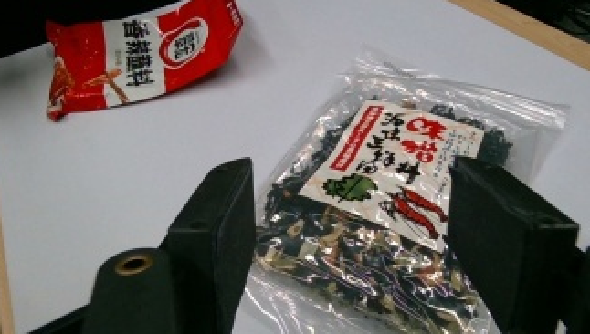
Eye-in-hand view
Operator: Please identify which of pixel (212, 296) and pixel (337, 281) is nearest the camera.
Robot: Pixel (212, 296)
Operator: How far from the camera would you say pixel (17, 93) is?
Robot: 17.0 inches
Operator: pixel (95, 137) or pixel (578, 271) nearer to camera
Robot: Pixel (578, 271)
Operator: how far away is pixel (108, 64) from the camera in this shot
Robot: 16.9 inches
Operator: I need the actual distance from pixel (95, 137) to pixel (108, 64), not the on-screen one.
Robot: 3.9 inches
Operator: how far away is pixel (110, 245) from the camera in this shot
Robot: 11.6 inches
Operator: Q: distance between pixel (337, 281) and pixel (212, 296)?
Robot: 6.8 inches
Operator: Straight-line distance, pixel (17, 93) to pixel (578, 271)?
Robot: 20.0 inches
